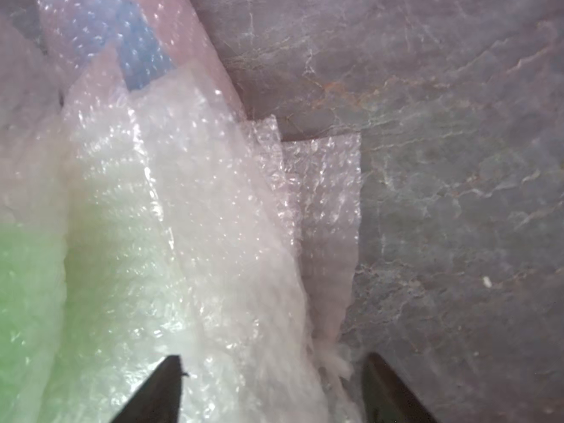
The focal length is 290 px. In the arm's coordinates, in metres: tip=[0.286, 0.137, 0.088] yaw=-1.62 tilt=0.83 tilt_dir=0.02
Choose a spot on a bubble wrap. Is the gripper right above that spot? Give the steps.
Bubble wrap: at (160, 313)
Going straight down, the gripper lands at: (278, 355)
Offset right in the image: about -0.053 m
Offset up in the image: about 0.018 m
Image right, in the arm's axes = (cos(yaw), sin(yaw)) = (cos(-1.62), sin(-1.62)) = (-0.049, -0.999)
Image up, in the arm's axes = (-sin(yaw), cos(yaw)) = (0.999, -0.049)
Move = offset right * image right + offset up * image up = -0.053 * (-0.049, -0.999) + 0.018 * (0.999, -0.049) = (0.021, 0.052) m
Target = tip + move = (0.286, 0.137) + (0.021, 0.052) = (0.307, 0.189) m
Distance to move = sqrt(0.021^2 + 0.052^2) = 0.056 m
Lined up (within 0.02 m)? 0.056 >= 0.02, so no
